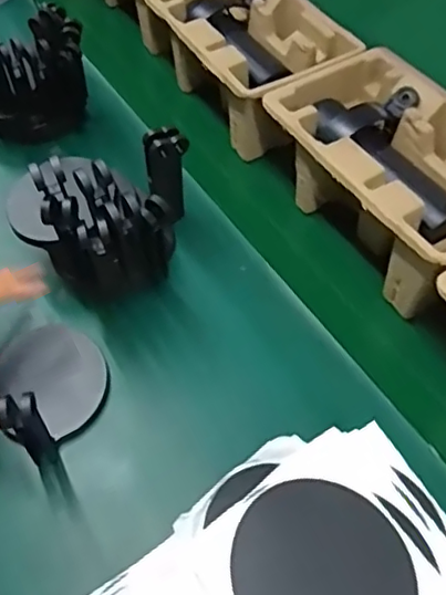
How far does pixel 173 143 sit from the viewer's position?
1.749 ft

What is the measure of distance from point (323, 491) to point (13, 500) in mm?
250

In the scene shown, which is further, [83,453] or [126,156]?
[126,156]

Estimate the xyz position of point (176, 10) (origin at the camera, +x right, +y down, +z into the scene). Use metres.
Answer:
(-0.050, -0.318, 0.656)

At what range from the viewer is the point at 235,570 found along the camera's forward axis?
0.378 m

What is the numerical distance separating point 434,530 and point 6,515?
301 mm

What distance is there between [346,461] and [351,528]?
61 mm

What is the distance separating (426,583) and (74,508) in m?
0.242

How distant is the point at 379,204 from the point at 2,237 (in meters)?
0.357

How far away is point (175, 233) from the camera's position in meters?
0.611

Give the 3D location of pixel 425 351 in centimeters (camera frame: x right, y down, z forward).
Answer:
(16.7, 4.0, 57.6)

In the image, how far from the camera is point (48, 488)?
0.499 metres

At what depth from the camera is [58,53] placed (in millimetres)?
594

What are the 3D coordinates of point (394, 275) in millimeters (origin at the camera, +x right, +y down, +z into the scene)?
(140, -22, 555)

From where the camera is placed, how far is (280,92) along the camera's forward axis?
0.580m

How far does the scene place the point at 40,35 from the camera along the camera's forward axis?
0.572 m

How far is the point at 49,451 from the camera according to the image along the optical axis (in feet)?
1.643

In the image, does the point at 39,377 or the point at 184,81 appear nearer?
the point at 39,377

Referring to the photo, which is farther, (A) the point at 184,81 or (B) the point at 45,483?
(A) the point at 184,81

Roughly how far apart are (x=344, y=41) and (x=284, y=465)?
1.402 ft

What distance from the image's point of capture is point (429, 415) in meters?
0.571
